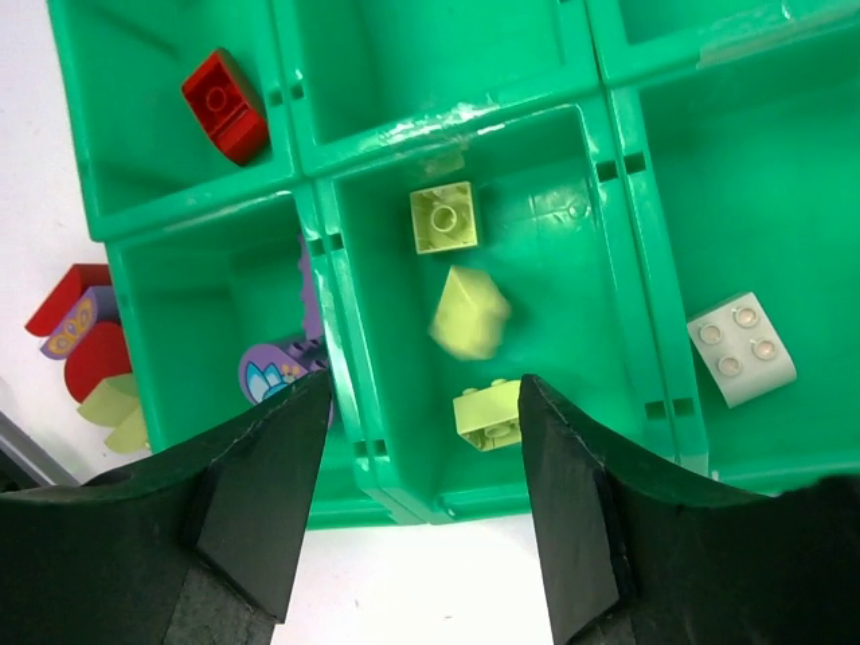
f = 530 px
Q1. If you stood in front of the camera facing into its lens, which hand would be on the side of the white brick at [737, 347]: left or right?
A1. left

Q2. Is it untrue that the red brick at [225, 104] is not right of the white brick at [737, 347]?
A2. no

Q3. Moving from the blurred brick at [470, 312] to the red brick at [225, 104], does the horizontal pixel coordinate increase?
A3. no

